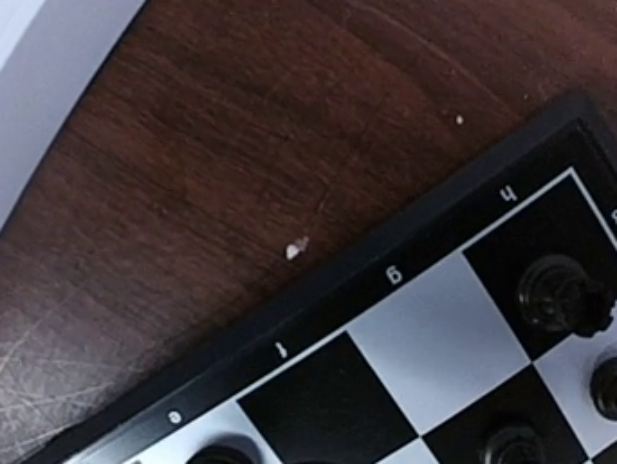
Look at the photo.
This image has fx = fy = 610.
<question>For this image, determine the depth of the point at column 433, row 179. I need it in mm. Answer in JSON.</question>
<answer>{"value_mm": 151}</answer>
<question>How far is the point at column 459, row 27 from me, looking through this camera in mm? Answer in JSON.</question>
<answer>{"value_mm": 148}</answer>
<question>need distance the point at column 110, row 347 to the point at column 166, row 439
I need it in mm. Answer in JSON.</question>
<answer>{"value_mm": 33}</answer>
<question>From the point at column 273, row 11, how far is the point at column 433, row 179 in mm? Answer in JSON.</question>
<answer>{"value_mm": 60}</answer>
